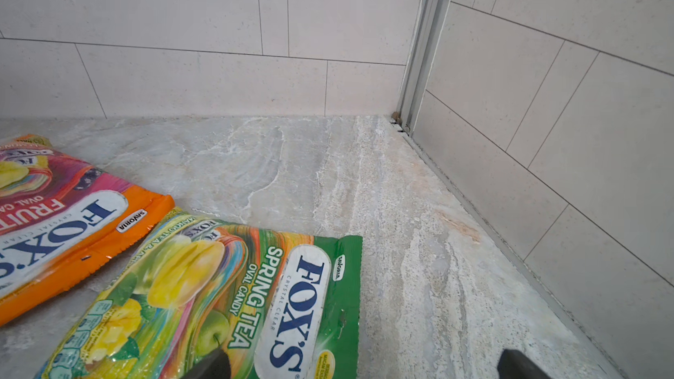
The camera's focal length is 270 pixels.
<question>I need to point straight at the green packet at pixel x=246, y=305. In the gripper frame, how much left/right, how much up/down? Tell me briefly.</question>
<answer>It's 75 millimeters left and 49 millimeters down.</answer>
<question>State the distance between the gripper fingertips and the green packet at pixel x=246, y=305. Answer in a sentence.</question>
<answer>Measured from the fingertips, the green packet at pixel x=246, y=305 is 117 millimeters away.</answer>
